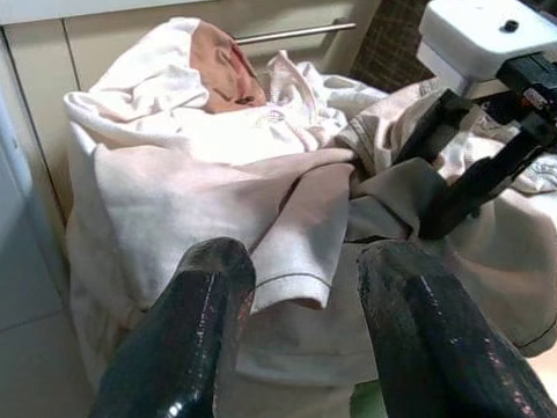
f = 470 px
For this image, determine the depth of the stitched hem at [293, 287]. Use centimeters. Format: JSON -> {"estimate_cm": 22.7}
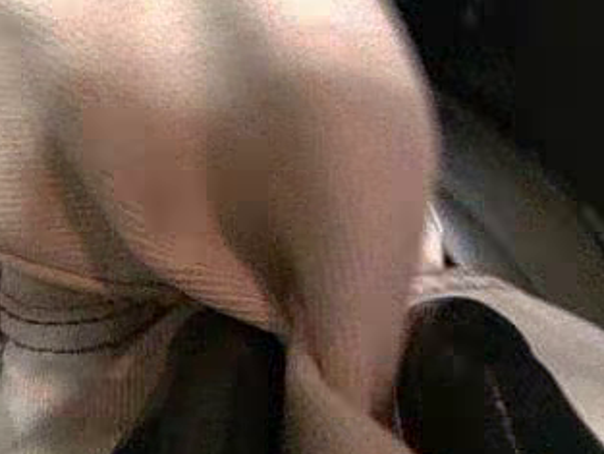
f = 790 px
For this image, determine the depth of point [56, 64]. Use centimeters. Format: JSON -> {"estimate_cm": 7.1}
